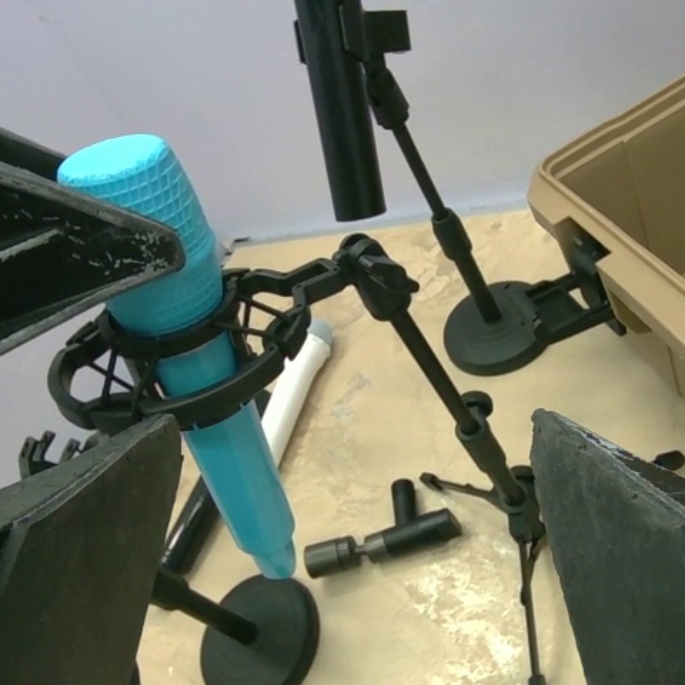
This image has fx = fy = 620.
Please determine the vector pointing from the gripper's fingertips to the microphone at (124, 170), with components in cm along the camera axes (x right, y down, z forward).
(-6.8, -8.1, 3.8)
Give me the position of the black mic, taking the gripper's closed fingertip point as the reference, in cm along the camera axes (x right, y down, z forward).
(-1.2, -20.2, 23.5)
